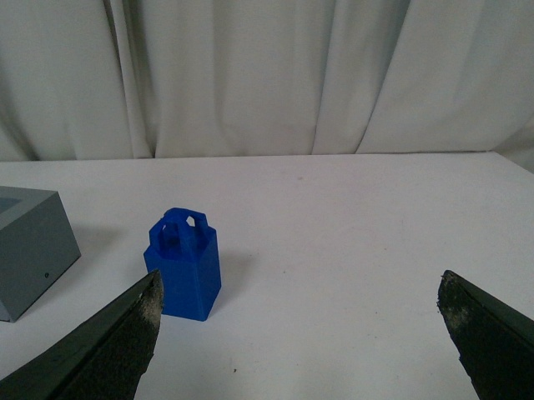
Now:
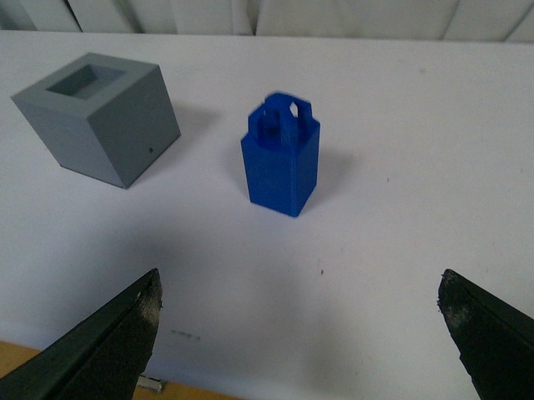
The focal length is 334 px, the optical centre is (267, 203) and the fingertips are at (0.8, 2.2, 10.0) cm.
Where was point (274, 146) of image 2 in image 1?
[176, 255]
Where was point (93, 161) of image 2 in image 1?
out of view
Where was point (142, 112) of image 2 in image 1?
[37, 238]
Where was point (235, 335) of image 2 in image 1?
out of view
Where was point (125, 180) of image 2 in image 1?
[14, 312]
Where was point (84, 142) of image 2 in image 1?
out of view
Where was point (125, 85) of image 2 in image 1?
[20, 212]
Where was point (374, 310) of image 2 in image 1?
[288, 398]
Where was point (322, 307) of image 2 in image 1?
out of view
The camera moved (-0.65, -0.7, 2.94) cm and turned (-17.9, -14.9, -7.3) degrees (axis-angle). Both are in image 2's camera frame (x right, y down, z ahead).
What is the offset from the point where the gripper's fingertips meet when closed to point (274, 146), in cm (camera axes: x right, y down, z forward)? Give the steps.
Same point in image 1: (176, 255)
Lens distortion: small
With the camera's turn undone = (176, 255) rotated by (17.9, 14.9, 7.3) degrees = (266, 143)
Parallax in x = 266 − 274 = -8 px, too small to triangulate
Depth by eye ≈ 23.7 cm
Right of the camera = (x − centre x) × depth ÷ focal length = (274 − 267) × 23.7 ÷ 334 = 0.5 cm
Down from the camera = (y − centre y) × depth ÷ focal length = (146 − 203) × 23.7 ÷ 334 = -4.0 cm
From the fingertips = (right, down, depth) − fingertips = (0.5, -4.0, 23.7) − (0.8, 2.2, 10.0) = (-0.3, -6.2, 13.7) cm
If I closed now, would that point be between the fingertips? no
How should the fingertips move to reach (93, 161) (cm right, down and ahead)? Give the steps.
Same point in image 1: out of view, so can't triangulate
Depth by eye ≈ 30.2 cm
Right of the camera ≈ -15.9 cm
Down from the camera ≈ -3.9 cm
From the fingertips = (right, down, depth) − fingertips = (-15.9, -3.9, 30.2) − (0.8, 2.2, 10.0) = (-16.7, -6.1, 20.2) cm
If I closed now, would that point be between the fingertips? no
